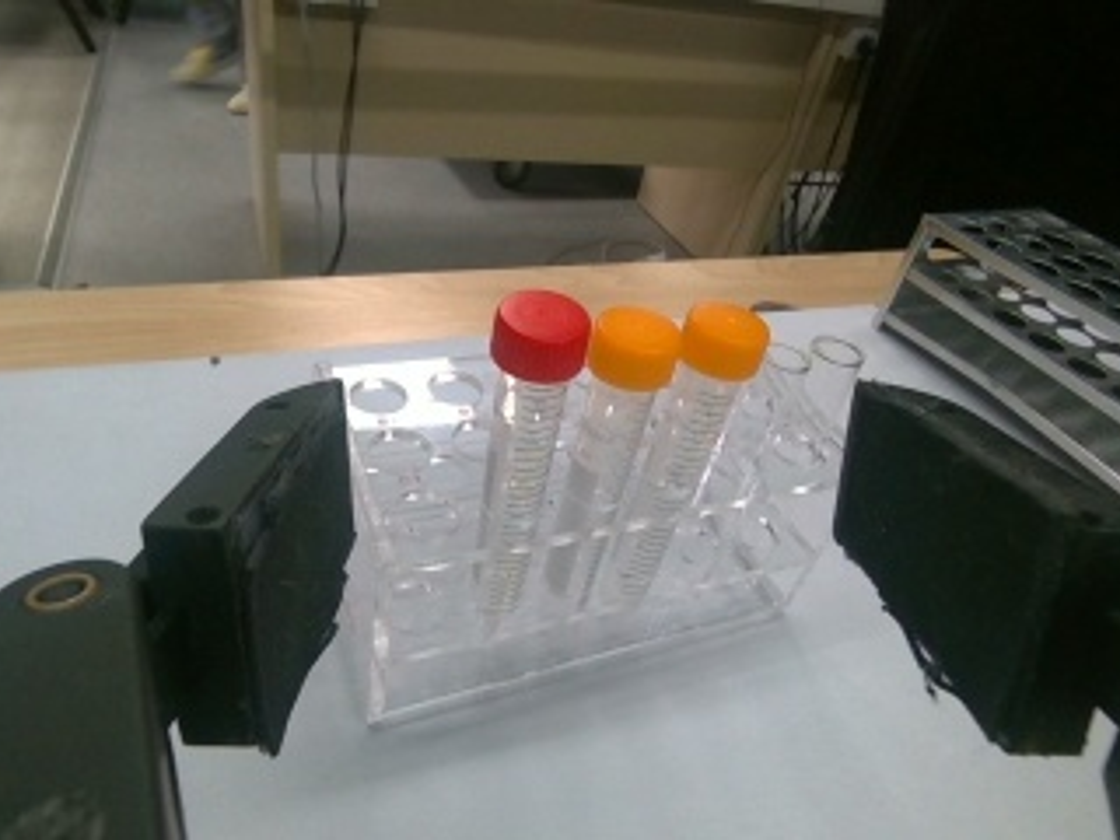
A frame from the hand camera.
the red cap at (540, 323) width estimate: 1.9 cm
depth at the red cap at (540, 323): 16.1 cm
